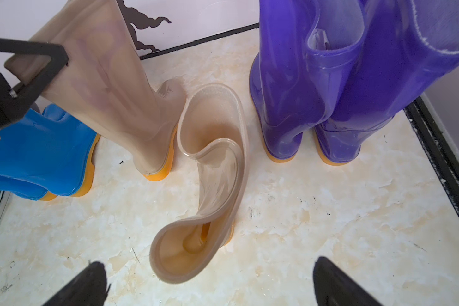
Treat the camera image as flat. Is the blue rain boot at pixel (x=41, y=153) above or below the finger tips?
The blue rain boot at pixel (x=41, y=153) appears above the finger tips in the camera image.
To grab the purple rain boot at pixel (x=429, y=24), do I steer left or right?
Hmm, right.
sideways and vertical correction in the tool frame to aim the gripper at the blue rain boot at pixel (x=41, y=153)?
To line the gripper up with the blue rain boot at pixel (x=41, y=153) in its own frame, it should move 0.307 metres to the left and 0.088 metres down.
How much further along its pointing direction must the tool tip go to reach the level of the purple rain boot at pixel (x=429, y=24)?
About 0.103 metres, forward only.
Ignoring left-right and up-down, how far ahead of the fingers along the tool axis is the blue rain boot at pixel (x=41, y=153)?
The blue rain boot at pixel (x=41, y=153): 0.276 metres.
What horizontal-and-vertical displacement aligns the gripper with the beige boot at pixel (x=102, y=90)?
Move the gripper 0.135 metres to the left and 0.032 metres up.
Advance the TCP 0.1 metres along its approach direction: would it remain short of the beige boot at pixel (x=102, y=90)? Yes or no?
yes
